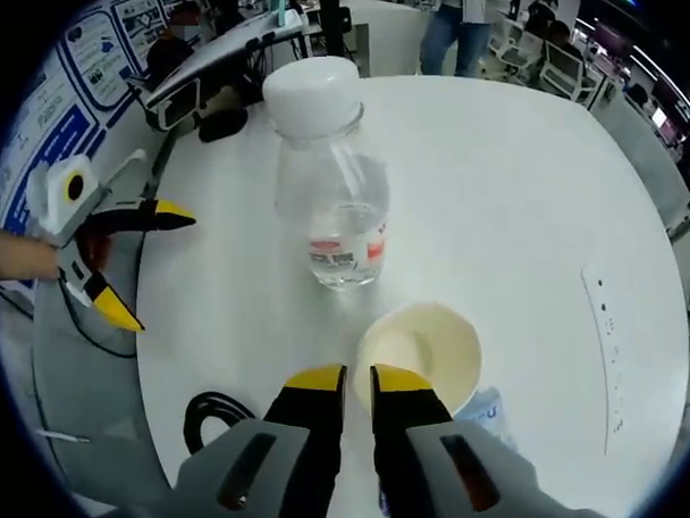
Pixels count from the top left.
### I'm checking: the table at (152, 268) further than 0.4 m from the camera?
no

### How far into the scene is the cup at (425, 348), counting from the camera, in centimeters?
16.9 cm

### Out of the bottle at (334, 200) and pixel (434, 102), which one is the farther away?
pixel (434, 102)

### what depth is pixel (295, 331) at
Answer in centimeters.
20.2 cm

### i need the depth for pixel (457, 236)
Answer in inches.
8.7 in

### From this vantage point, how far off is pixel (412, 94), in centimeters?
33.1 cm

